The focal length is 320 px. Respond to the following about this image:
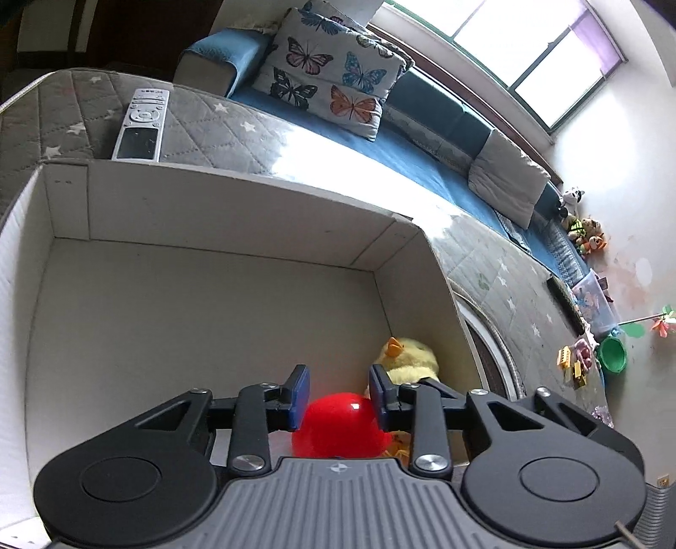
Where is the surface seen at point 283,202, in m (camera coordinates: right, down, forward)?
(-0.036, -0.059, 0.189)

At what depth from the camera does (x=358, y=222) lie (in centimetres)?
22.2

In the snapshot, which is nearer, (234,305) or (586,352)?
(234,305)

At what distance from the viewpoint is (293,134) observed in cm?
36.7

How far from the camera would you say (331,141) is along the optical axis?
1.329ft

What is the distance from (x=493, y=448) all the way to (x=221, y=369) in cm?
15.5

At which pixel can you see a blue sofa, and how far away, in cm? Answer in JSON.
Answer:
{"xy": [423, 161], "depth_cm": 150.7}

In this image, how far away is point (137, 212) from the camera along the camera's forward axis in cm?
15.7

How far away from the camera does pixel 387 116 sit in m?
1.49

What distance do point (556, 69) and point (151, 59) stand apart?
10.306ft

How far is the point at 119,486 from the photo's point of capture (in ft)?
0.14

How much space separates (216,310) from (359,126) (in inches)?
51.60

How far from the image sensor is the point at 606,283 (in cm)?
158.9

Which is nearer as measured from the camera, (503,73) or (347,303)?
(347,303)

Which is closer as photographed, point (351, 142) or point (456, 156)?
point (351, 142)

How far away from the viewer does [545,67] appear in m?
1.74

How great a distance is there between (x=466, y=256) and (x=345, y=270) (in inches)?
9.42

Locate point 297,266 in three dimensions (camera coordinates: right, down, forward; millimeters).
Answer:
(-33, -24, 244)
